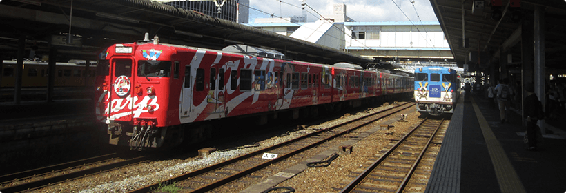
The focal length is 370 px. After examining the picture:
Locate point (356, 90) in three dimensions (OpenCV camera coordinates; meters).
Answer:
(4.30, -0.34, 21.69)

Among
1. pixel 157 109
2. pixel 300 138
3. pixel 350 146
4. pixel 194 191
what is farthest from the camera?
pixel 300 138

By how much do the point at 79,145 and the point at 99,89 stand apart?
1.95 metres

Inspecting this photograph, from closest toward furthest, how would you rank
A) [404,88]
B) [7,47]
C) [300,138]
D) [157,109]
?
[157,109] → [300,138] → [7,47] → [404,88]

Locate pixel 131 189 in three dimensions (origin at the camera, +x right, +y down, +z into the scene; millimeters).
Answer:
(-2539, 1556, 6219)

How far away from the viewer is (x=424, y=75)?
699 inches

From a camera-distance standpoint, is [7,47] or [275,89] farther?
[7,47]

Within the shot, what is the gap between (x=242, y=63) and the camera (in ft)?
35.1

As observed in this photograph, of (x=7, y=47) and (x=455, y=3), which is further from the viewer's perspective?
(x=7, y=47)

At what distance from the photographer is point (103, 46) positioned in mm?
15547

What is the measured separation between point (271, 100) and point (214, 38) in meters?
4.97

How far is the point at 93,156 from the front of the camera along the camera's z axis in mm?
8773

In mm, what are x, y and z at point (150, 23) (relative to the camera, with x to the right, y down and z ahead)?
(-4503, -2481, 12641)

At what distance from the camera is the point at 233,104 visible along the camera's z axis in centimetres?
1060

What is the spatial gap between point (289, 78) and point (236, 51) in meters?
2.68

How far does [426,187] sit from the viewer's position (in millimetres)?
6203

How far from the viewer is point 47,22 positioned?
436 inches

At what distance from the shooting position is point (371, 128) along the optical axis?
14.4 metres

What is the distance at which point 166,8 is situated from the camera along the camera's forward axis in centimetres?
1121

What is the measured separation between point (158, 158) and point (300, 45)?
42.4ft

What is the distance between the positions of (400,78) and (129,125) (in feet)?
99.3

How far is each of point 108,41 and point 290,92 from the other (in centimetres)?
741

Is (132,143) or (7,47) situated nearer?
(132,143)
